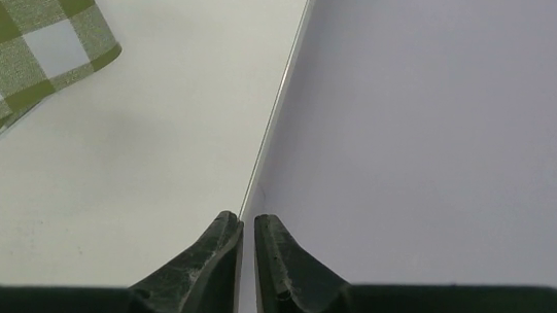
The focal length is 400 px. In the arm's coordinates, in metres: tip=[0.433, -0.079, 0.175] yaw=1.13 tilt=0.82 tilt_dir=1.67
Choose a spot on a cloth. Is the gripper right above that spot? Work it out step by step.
Cloth: at (18, 30)
Going straight down, the gripper lands at: (86, 114)
Error right in the picture: about -0.027 m
Error up in the picture: about 0.055 m
Picture right, in the arm's axes = (cos(yaw), sin(yaw)) = (cos(1.13), sin(1.13)) = (0.427, 0.904)
Picture up, in the arm's axes = (-sin(yaw), cos(yaw)) = (-0.904, 0.427)
Move = error right * picture right + error up * picture up = -0.027 * (0.427, 0.904) + 0.055 * (-0.904, 0.427) = (-0.061, -0.001) m
Target = tip + move = (0.433, -0.079) + (-0.061, -0.001) = (0.372, -0.080) m
Distance to move = sqrt((-0.061)^2 + (-0.001)^2) = 0.061 m
Lined up (within 0.02 m)? 0.061 >= 0.02, so no
